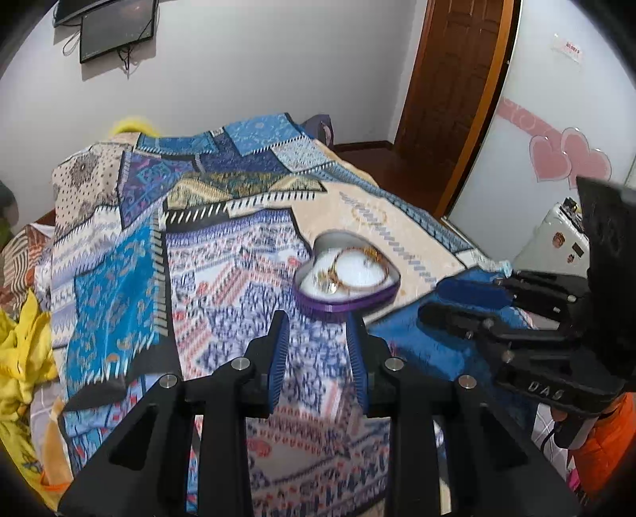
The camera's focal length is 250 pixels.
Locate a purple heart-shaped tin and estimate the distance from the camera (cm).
column 345, row 278, 24 centimeters
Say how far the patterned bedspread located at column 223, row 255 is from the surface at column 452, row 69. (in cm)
Approximately 200 centimeters.
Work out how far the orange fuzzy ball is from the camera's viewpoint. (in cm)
Not in the image.
